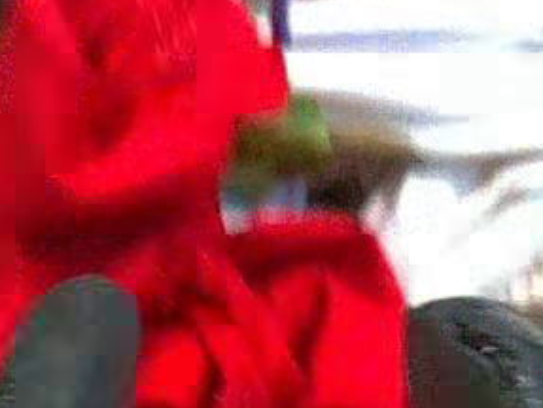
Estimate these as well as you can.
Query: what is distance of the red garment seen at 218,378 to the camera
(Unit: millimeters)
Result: 251 mm
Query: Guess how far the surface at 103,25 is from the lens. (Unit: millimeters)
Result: 268 mm
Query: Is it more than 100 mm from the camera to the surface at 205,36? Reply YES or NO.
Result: YES
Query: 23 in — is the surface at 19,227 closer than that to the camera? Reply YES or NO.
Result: YES
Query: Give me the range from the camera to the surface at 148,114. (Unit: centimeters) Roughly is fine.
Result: 25 cm
